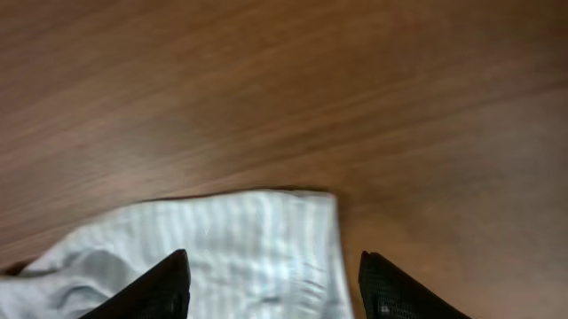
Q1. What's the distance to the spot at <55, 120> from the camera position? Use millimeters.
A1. 204 mm

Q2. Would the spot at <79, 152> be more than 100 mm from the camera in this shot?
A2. yes

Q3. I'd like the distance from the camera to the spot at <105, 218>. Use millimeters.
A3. 204 mm

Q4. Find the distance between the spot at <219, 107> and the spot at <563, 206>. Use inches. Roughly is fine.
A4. 8 in

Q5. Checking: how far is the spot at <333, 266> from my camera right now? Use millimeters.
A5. 181 mm

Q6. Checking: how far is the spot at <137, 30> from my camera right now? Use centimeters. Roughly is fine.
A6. 19 cm

